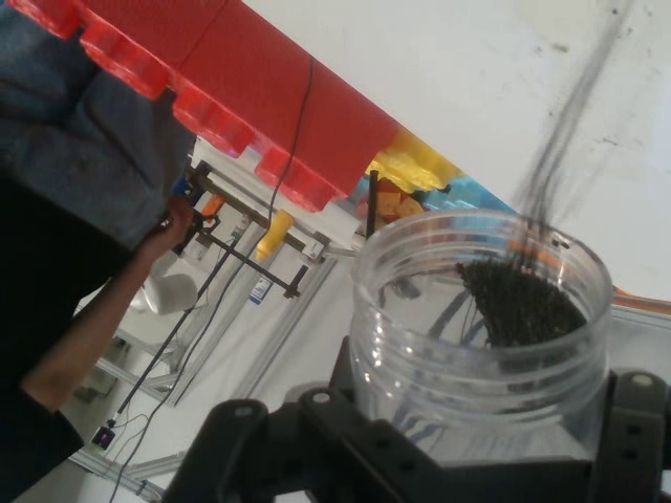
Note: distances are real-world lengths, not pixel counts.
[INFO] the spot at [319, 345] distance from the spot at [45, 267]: 62.4 in
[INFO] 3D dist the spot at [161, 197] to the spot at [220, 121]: 9.2 in
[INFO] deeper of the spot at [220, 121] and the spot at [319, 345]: The spot at [319, 345]
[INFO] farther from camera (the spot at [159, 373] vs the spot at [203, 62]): The spot at [159, 373]
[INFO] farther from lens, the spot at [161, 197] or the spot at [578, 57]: The spot at [161, 197]
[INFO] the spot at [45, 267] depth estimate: 38.0 in
